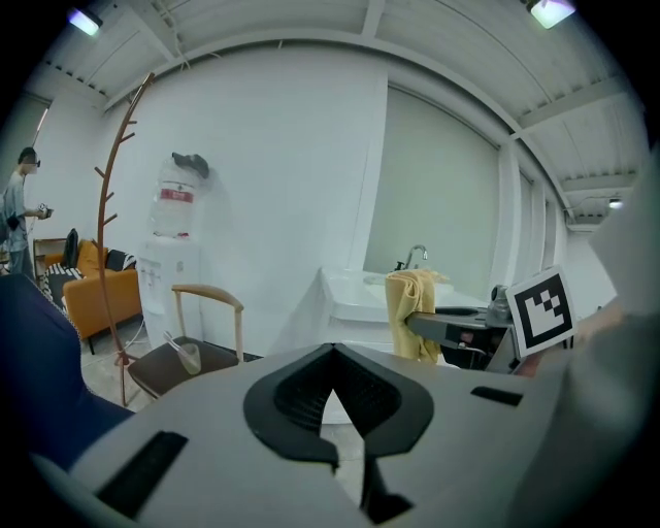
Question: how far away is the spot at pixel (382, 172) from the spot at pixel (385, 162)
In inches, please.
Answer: 3.8 inches.

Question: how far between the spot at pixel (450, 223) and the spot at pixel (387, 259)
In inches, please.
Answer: 27.3 inches.

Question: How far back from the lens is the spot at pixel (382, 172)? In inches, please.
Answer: 40.4 inches.

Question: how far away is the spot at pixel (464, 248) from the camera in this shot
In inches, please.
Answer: 46.1 inches.

